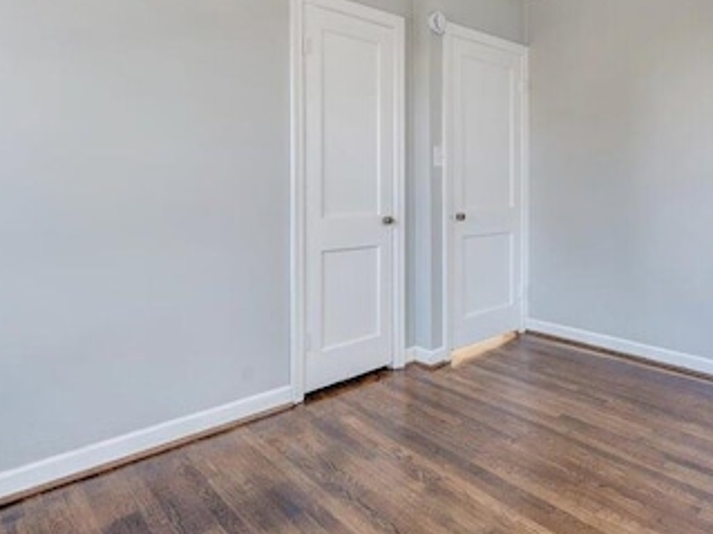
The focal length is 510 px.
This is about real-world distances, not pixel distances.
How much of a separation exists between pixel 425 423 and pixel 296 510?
31.3 inches

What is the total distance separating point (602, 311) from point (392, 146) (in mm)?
1823

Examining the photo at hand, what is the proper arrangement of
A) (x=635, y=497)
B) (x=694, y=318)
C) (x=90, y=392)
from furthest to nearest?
(x=694, y=318)
(x=90, y=392)
(x=635, y=497)

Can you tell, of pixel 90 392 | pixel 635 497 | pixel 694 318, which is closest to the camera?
pixel 635 497

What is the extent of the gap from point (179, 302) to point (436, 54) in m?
2.05

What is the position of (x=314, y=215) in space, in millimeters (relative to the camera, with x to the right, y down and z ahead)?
(-204, -299, 2785)

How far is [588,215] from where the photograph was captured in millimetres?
3374

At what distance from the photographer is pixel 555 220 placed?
11.8ft

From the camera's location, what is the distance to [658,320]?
311cm

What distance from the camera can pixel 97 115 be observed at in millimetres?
2124

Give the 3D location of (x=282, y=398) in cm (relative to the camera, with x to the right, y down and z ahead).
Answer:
(-34, 64, 280)

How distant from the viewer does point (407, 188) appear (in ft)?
10.4

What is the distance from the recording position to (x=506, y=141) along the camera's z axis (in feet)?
11.6

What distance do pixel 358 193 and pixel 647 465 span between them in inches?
74.7

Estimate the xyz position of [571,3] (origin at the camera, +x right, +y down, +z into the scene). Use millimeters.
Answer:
(1521, -1863, 3246)

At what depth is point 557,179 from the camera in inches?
139

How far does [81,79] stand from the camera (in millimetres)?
2073

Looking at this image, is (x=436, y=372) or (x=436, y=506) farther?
(x=436, y=372)

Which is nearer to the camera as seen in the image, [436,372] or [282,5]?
[282,5]

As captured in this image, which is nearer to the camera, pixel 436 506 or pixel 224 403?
pixel 436 506

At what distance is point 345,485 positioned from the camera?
211cm

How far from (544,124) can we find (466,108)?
2.32 ft

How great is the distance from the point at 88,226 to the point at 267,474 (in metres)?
1.21
